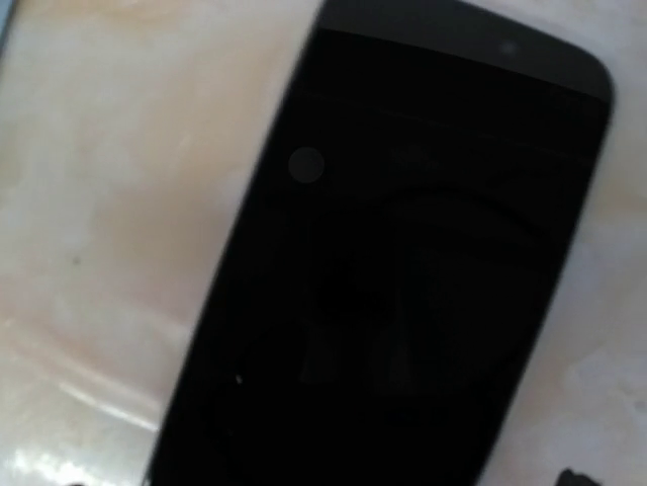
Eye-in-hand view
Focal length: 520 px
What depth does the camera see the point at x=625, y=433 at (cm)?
11.1 centimeters

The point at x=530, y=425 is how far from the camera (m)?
0.112 meters

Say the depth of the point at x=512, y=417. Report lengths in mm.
112 millimeters

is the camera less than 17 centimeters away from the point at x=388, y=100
Yes

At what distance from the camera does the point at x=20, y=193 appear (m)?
0.119 meters

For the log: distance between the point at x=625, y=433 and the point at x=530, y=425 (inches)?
1.0 inches

